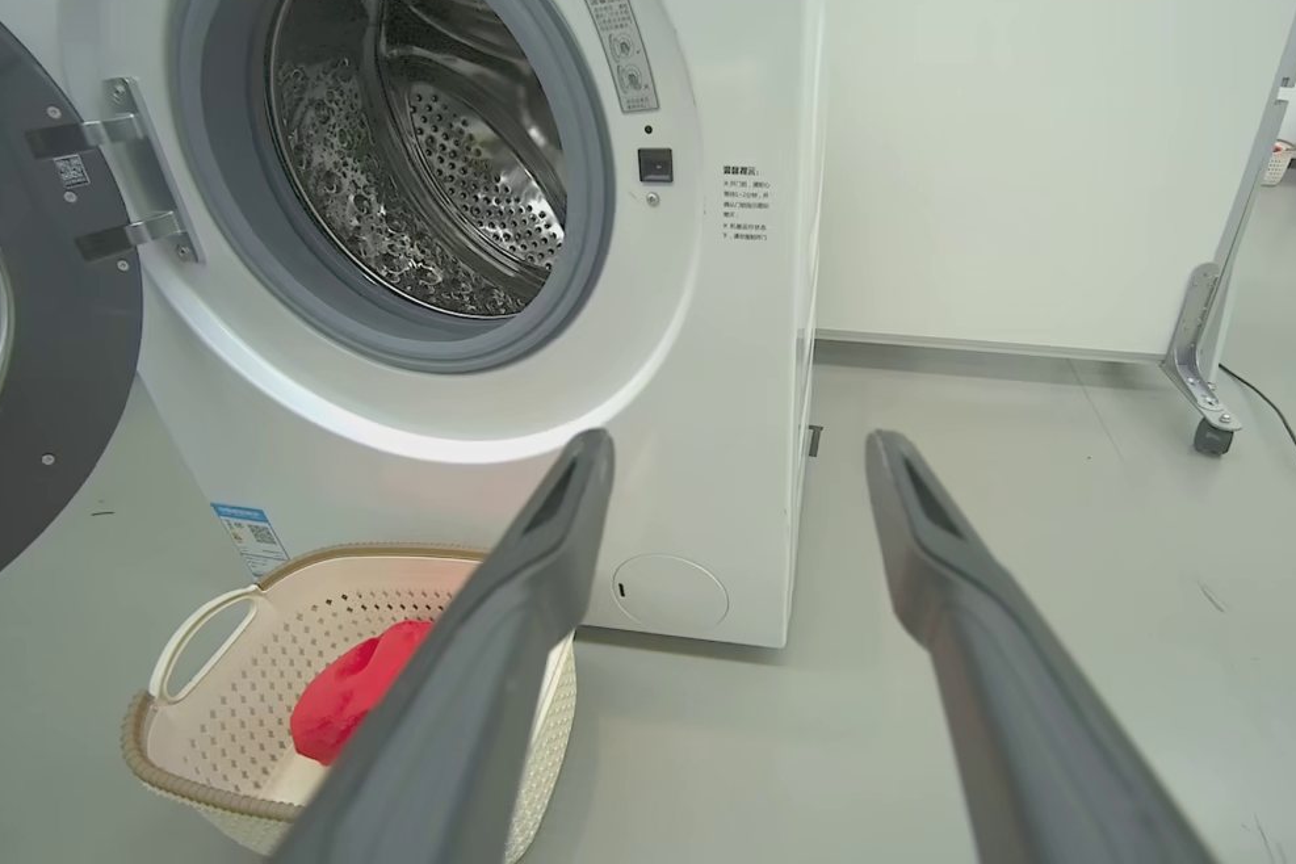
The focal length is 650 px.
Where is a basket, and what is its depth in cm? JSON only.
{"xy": [204, 741], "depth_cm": 44.8}
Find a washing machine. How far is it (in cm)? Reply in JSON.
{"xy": [355, 172], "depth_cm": 71.2}
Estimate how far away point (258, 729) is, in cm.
49.7
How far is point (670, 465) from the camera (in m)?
0.496
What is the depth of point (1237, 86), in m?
0.795
